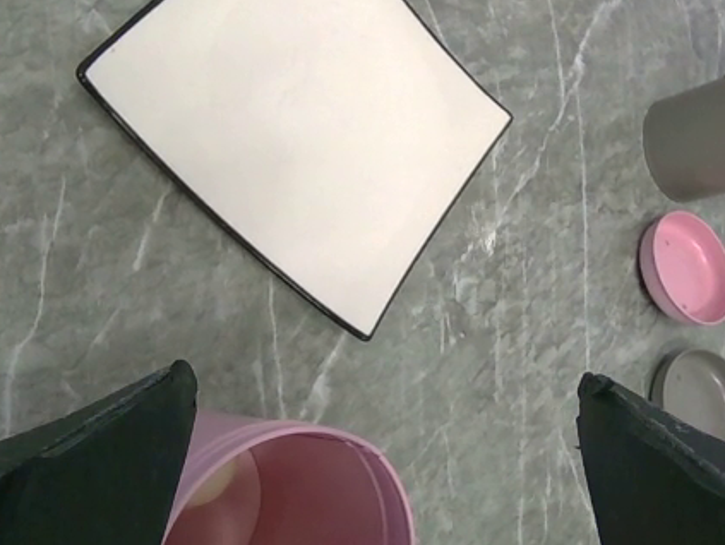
[request] Compared with the spot at [119, 398], is the spot at [635, 208] closer to the camera? (yes/no)
[reply] No.
[request] How far into the scene is the spot at [571, 110], counting from the camera? Round it.
[reply] 58 cm.
[request] Give me the direct distance from the spot at [119, 398] to the spot at [569, 172]. Round it.
[reply] 51 cm.
[request] i need the depth for the spot at [684, 345]
Round it.
[reply] 64 cm.
[request] is the camera less than 20 cm away from the spot at [251, 48]
(yes/no)
[reply] No.
[request] Measure the straight-line distance from the spot at [635, 208] to the spot at [571, 110]. Round it.
[reply] 11 cm.
